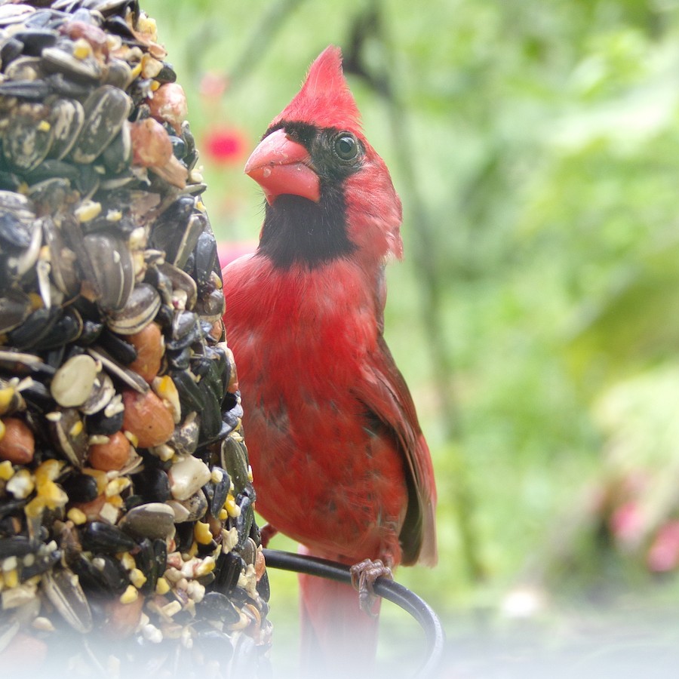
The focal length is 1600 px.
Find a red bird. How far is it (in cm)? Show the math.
Pixel: (328, 363)
Opposite edges: (319, 55), (351, 662)
Size in the image = √((351 − 319)² + (662 − 55)²) = 608 px
Physical size ≈ 17.5 cm
Distance from the camera = focal length × physical size / size in the image = 1600 × 17.5 / 608 = 46.1 cm
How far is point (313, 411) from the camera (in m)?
0.45
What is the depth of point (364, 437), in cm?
46.3
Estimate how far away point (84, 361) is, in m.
0.34
